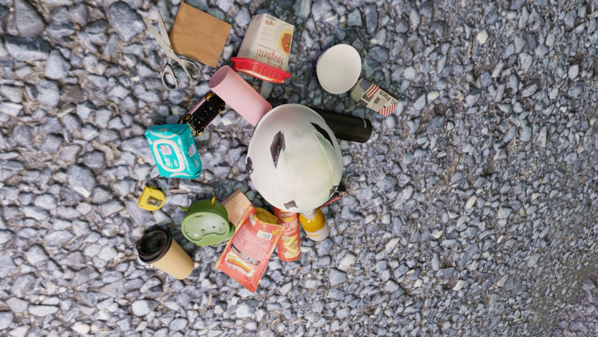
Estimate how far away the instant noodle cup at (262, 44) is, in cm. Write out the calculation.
Edge pixels: (276, 17), (255, 77)
Actual size across the view ≈ 13.8 cm
Size in the image = √((276 − 255)² + (77 − 17)²) = 64 px
Focal length ≈ 430 px
Distance = focal length × actual size / size in the image = 430 × 13.8 / 64 = 92.7 cm
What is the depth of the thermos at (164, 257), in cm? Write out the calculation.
Edge pixels: (137, 241), (193, 267)
Actual size across the view ≈ 15.4 cm
Size in the image = √((193 − 137)² + (267 − 241)²) = 62 px
Distance = focal length × actual size / size in the image = 430 × 15.4 / 62 = 106.8 cm
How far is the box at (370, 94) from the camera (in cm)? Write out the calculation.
Edge pixels: (353, 86), (395, 109)
Actual size across the view ≈ 12.8 cm
Size in the image = √((395 − 353)² + (109 − 86)²) = 48 px
Distance = focal length × actual size / size in the image = 430 × 12.8 / 48 = 114.7 cm
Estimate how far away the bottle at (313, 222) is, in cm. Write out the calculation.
Edge pixels: (309, 211), (321, 240)
Actual size across the view ≈ 8.7 cm
Size in the image = √((321 − 309)² + (240 − 211)²) = 31 px
Distance = focal length × actual size / size in the image = 430 × 8.7 / 31 = 120.7 cm
